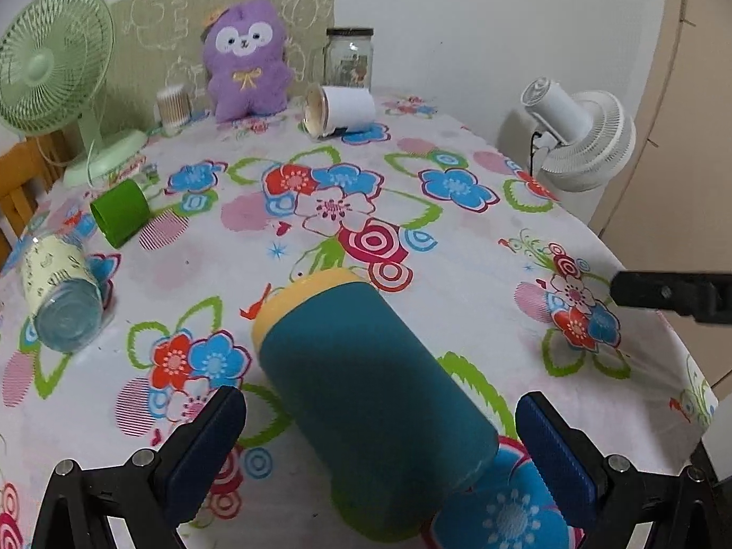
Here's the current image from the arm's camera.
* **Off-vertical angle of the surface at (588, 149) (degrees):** 26
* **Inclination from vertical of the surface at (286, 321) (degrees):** 65
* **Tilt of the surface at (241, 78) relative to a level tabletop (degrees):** 74
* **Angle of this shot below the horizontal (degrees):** 46
